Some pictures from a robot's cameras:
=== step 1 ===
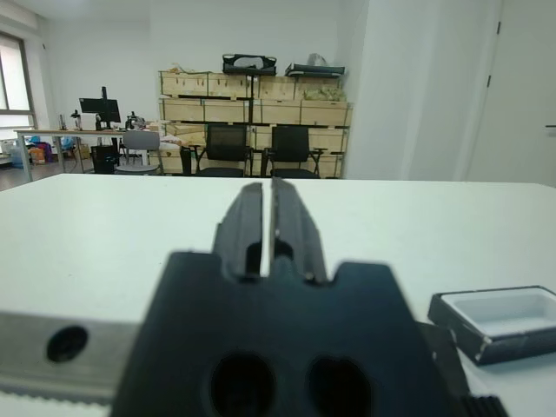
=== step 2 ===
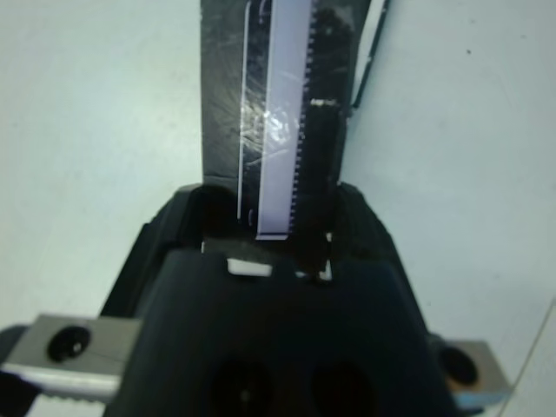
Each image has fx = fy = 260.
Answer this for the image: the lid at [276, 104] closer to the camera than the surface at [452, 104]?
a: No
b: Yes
b
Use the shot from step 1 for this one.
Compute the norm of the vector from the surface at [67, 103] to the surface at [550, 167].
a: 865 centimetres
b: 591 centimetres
b
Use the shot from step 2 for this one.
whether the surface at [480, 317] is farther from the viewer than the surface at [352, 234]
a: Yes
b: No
a
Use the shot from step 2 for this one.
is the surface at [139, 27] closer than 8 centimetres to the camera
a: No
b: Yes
a
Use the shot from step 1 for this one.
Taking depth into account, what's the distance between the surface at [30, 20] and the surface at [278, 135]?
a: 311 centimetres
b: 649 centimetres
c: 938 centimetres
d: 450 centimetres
d
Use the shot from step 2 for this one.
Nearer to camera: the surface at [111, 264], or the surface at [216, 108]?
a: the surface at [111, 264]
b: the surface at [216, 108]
b
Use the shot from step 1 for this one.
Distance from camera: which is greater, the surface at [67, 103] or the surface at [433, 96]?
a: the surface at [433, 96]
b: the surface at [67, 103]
b
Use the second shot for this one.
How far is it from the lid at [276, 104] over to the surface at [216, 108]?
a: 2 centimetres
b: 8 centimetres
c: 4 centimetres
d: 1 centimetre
a
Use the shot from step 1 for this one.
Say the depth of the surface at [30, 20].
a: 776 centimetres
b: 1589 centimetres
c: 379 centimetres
c
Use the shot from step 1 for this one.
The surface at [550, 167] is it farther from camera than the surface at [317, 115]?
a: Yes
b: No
b
